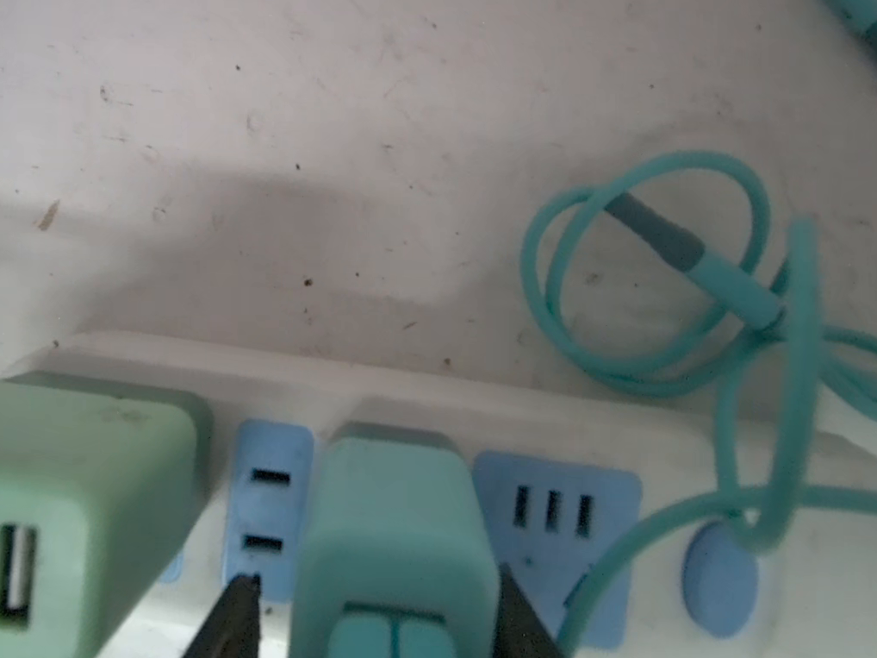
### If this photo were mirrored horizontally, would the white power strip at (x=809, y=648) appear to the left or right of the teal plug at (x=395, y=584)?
Left

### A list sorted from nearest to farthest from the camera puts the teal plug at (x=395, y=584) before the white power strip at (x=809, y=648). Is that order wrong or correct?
Correct

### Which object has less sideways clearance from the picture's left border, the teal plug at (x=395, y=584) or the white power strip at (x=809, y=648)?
The teal plug

